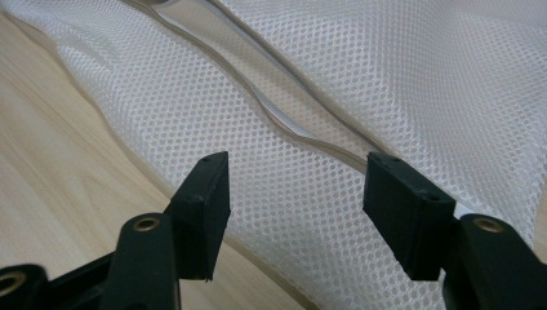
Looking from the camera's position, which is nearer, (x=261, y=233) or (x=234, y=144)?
(x=261, y=233)

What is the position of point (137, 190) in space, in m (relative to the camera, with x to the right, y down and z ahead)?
(-0.074, 0.019, 0.152)

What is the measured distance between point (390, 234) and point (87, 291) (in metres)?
0.080

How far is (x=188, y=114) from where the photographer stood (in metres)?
0.162

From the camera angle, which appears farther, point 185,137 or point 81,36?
point 81,36

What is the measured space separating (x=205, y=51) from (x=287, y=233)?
0.399 feet

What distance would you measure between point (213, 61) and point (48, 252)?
0.134 m

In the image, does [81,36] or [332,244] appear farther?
[81,36]

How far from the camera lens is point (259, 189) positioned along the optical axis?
147 millimetres

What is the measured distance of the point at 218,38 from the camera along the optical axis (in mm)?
181

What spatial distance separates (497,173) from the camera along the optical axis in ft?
0.505

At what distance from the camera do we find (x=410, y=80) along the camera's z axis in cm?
16.7

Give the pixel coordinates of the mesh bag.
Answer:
(387, 78)

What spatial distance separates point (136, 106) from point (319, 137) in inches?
4.28

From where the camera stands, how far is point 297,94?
16.6 cm

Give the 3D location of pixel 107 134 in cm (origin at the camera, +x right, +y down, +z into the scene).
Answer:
(-10.1, -1.2, 17.0)

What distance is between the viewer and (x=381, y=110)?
15.3 centimetres

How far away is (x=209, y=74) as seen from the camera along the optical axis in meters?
0.171
